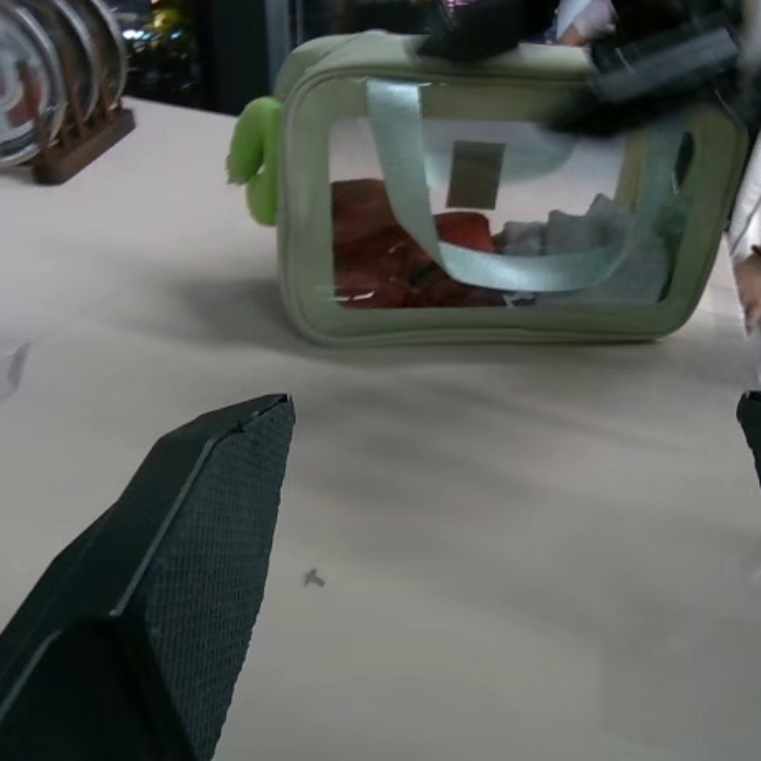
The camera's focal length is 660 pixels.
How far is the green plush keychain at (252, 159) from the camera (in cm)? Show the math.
True size ≈ 6.2 cm
Edges: (250, 211), (256, 99)
Size in the image = √((256 − 250)² + (211 − 99)²) = 112 px
Distance = focal length × true size ÷ size in the image = 660 × 6.2 ÷ 112 = 36.5 cm
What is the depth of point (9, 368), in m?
0.329
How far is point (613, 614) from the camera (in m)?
0.240
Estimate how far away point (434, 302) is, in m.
0.376
